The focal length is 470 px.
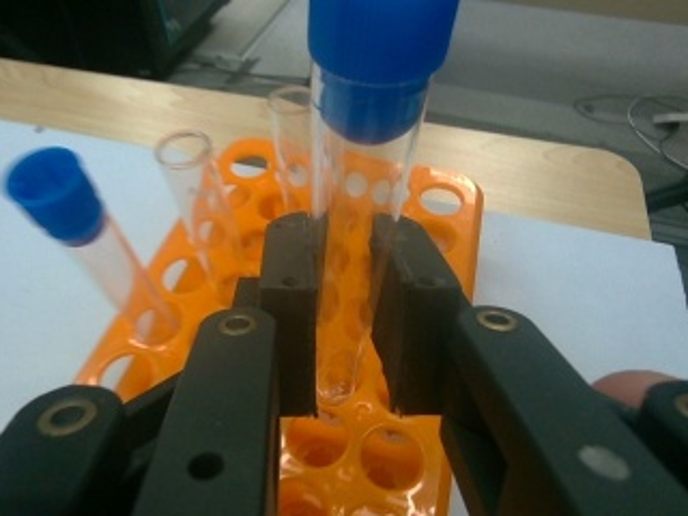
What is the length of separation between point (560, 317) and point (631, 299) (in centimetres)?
3.8

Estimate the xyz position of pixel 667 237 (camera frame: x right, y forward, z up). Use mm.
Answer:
(817, 1248, 52)

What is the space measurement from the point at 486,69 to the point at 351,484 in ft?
5.82

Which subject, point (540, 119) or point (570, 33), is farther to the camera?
point (570, 33)

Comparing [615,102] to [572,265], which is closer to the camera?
[572,265]

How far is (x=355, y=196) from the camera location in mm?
62

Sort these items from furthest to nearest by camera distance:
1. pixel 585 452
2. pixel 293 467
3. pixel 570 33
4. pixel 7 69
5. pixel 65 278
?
pixel 570 33, pixel 7 69, pixel 65 278, pixel 293 467, pixel 585 452

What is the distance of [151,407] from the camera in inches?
2.54

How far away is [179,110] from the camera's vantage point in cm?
36.1

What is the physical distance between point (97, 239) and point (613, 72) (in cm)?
197.1

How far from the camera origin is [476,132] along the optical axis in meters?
0.35

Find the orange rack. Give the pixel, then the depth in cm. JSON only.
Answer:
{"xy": [437, 203], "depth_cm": 21.6}

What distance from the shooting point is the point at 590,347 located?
0.723 feet

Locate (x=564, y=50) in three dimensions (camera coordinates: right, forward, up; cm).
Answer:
(80.3, 177.2, 76.2)

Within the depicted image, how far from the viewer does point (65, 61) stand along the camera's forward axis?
51.91 inches

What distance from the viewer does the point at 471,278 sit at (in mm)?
184

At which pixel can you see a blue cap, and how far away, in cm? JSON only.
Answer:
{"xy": [377, 106], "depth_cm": 5.3}

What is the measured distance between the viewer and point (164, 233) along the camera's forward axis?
25.4cm

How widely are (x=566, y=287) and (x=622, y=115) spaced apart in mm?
1570
